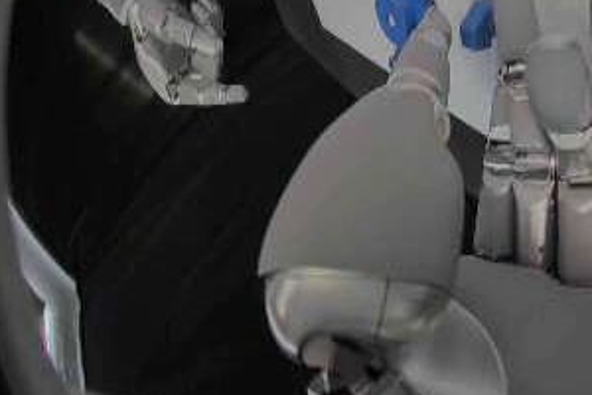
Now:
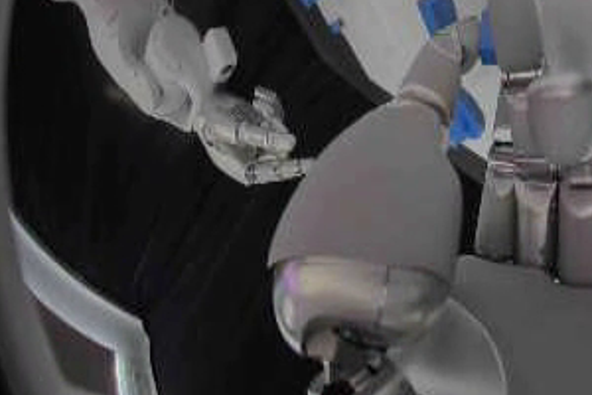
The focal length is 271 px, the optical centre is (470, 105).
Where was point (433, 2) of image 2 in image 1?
out of view
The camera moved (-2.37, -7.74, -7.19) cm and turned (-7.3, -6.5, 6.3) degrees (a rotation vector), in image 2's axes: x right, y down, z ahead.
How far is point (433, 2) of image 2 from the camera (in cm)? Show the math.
Same point in image 1: out of view, so can't triangulate
Depth: about 14.6 cm
